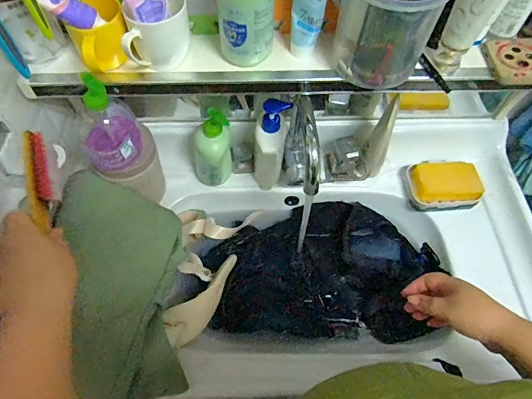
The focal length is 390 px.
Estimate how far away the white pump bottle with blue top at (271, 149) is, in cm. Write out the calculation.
Edge pixels: (277, 98), (261, 188)
Real size ≈ 15.9 cm
Size in pixels = √((277 − 261)² + (188 − 98)²) = 91 px
Distance from the camera = focal length × real size / size in pixels = 390 × 15.9 / 91 = 68.1 cm
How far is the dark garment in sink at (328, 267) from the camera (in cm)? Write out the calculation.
Edge pixels: (201, 258), (444, 272)
Real size ≈ 44.6 cm
Size in pixels = √((444 − 201)² + (272 − 258)²) = 243 px
Distance from the camera = focal length × real size / size in pixels = 390 × 44.6 / 243 = 71.6 cm
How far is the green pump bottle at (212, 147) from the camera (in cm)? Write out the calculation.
Edge pixels: (210, 108), (217, 186)
Real size ≈ 13.6 cm
Size in pixels = √((217 − 210)² + (186 − 108)²) = 78 px
Distance from the camera = focal length × real size / size in pixels = 390 × 13.6 / 78 = 68.0 cm
